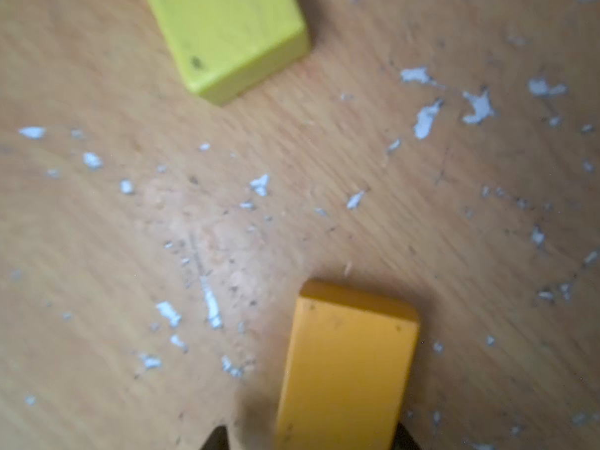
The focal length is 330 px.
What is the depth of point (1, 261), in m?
0.106
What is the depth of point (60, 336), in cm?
10.7
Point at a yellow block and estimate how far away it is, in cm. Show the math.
Location: (355, 331)
Edge pixels: (281, 399), (396, 426)
Size in pixels = √((396 − 281)² + (426 − 399)²) = 118 px
Actual size ≈ 2.8 cm
Distance = focal length × actual size ÷ size in pixels = 330 × 2.8 ÷ 118 = 7.8 cm
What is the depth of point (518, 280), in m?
0.085
